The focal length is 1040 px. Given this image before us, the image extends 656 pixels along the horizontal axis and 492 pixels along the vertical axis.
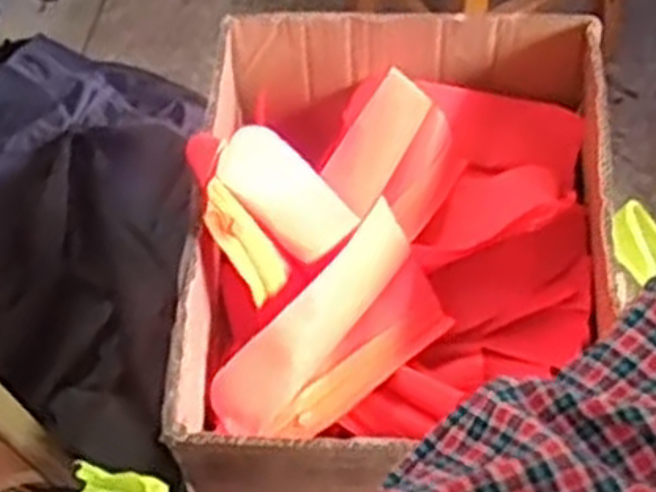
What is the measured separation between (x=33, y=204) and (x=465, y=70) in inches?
21.37

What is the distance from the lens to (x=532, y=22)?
0.853 metres

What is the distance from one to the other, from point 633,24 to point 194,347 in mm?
928

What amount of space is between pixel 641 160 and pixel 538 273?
1.646 feet

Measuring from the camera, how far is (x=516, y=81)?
903 millimetres

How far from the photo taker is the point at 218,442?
672 millimetres

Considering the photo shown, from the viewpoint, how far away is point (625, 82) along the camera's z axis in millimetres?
1360

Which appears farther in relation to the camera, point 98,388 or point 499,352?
point 98,388

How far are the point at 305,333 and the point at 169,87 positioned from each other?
2.220 ft

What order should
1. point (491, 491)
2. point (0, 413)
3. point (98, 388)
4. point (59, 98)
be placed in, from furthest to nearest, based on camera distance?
1. point (59, 98)
2. point (98, 388)
3. point (0, 413)
4. point (491, 491)

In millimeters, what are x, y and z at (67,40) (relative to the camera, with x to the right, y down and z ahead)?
(-369, -291, 1471)

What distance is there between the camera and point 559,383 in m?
0.358

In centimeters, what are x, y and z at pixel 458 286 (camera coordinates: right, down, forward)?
(10.7, 3.3, 85.8)

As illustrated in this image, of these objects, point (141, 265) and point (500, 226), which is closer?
point (500, 226)

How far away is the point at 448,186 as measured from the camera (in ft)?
2.915

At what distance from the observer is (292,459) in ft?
2.218

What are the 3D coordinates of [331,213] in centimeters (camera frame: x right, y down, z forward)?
(0.3, -2.5, 79.1)

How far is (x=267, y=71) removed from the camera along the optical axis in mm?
907

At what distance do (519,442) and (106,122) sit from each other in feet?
3.608

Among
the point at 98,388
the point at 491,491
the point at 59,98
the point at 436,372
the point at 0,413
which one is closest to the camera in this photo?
the point at 491,491

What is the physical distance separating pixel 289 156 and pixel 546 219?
225 mm

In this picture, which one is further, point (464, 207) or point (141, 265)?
point (141, 265)

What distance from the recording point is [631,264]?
1.217 metres
